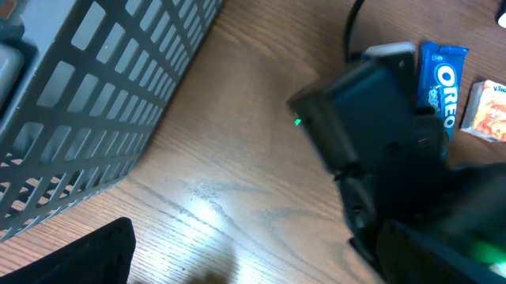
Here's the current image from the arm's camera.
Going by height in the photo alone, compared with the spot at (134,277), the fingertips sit higher.
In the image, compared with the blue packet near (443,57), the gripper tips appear lower.
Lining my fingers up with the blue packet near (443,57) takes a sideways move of 27 cm to the right.
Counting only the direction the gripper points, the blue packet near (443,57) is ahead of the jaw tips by 30 cm.
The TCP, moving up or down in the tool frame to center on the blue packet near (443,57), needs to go 2 cm up.
